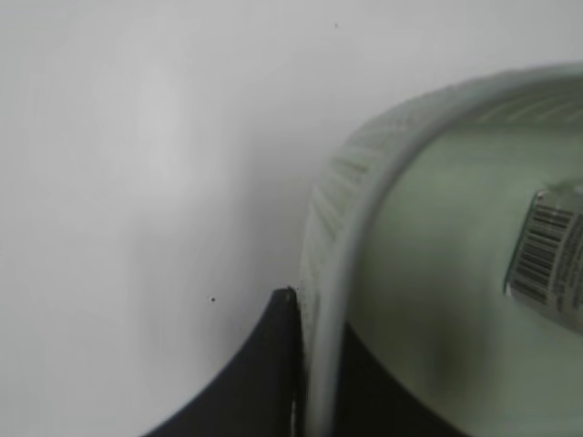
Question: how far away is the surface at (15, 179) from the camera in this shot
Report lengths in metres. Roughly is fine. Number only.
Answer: 0.21

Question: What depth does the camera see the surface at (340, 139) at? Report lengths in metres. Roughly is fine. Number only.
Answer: 0.22

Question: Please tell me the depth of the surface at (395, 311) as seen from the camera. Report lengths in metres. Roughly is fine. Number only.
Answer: 0.19

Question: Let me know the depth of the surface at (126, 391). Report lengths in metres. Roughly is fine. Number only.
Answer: 0.23

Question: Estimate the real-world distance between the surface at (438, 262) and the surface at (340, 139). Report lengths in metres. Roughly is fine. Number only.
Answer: 0.07

